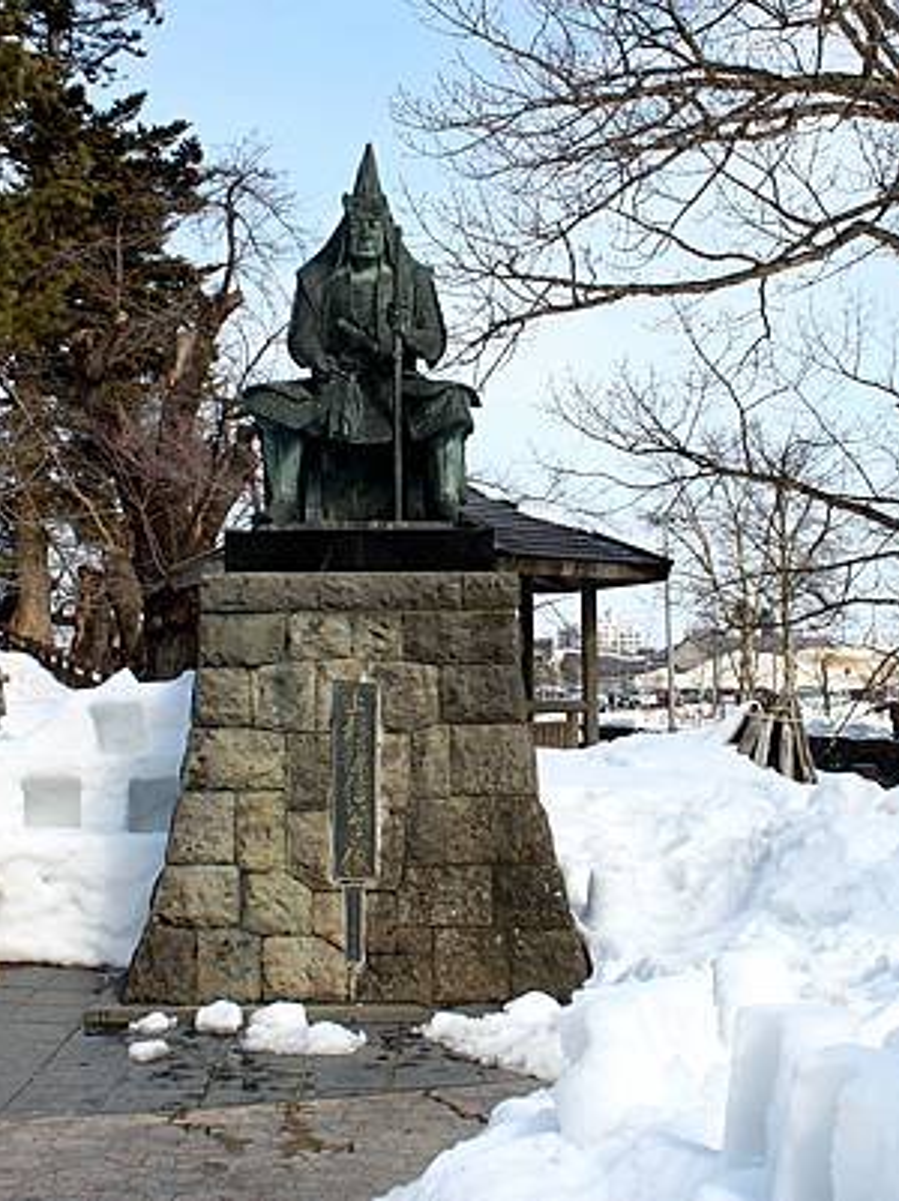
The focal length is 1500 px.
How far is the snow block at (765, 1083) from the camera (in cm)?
289.8
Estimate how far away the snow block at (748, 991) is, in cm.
384.6
